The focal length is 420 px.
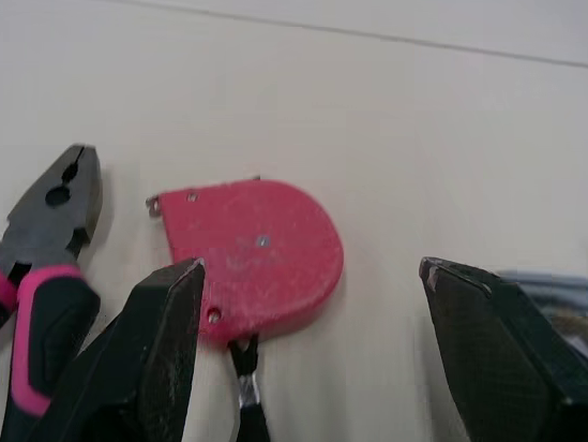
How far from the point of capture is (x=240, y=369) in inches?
5.01

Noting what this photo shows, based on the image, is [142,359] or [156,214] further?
[156,214]

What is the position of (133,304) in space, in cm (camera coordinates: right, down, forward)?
(-2.8, 1.4, 7.2)

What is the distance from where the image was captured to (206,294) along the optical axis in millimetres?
126

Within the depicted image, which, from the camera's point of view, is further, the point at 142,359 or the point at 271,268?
the point at 271,268

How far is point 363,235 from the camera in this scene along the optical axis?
0.555 feet

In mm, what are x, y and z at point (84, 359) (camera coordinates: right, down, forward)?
(-31, 21, 61)

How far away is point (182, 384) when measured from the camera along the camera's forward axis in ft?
0.259

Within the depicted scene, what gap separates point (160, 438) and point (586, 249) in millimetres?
184

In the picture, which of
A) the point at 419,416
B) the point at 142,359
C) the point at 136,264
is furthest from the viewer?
the point at 136,264

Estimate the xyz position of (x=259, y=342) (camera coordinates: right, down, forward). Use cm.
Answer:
(-1.1, 4.0, 13.7)

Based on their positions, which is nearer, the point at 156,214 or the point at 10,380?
the point at 10,380

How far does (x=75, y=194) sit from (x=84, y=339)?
0.054 meters

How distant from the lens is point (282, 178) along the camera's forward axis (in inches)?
7.21

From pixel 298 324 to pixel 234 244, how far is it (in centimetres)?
3.3

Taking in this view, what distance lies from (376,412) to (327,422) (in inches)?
0.61

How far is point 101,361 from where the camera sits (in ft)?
0.199

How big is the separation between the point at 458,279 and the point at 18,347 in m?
0.113

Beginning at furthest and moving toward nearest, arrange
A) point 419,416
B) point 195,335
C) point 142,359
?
point 419,416 → point 195,335 → point 142,359

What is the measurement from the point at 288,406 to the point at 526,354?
81mm

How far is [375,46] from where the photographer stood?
0.268 m

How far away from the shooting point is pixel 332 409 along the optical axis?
126 millimetres

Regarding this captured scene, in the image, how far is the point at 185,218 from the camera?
0.143 metres
